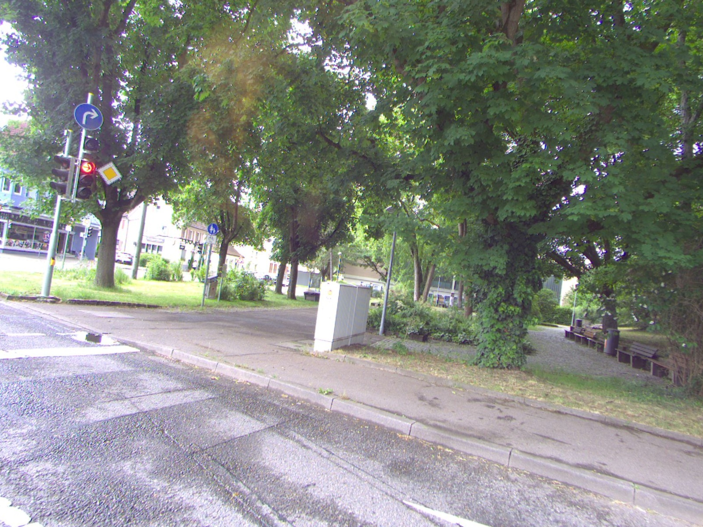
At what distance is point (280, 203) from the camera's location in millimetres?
21655

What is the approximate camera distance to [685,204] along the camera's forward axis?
722cm

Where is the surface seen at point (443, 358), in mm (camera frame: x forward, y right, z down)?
(9526, 2041, 2034)

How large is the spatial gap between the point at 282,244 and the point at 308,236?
1879mm

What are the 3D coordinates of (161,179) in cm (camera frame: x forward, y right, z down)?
(1428, -615, -262)

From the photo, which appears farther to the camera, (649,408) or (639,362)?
(639,362)

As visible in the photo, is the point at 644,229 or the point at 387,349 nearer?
the point at 644,229

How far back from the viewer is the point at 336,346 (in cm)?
854

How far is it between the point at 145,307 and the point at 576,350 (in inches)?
660

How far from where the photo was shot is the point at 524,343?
854cm

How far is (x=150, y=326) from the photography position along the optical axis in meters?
9.18

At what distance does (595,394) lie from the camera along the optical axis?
302 inches

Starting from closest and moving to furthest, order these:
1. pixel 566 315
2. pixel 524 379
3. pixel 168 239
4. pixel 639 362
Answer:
1. pixel 524 379
2. pixel 639 362
3. pixel 566 315
4. pixel 168 239

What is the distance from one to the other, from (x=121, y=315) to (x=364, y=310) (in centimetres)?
584

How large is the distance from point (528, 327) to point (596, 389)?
175 centimetres

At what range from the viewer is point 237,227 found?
32055mm

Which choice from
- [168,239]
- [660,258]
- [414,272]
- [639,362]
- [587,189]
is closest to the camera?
[660,258]

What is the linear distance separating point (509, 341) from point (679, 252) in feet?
10.6

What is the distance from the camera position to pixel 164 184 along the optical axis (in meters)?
14.8

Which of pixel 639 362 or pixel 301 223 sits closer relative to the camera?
pixel 639 362

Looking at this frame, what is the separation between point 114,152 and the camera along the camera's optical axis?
572 inches

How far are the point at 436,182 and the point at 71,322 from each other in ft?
24.1

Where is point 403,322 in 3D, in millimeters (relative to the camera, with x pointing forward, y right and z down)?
(14788, 1796, 1940)
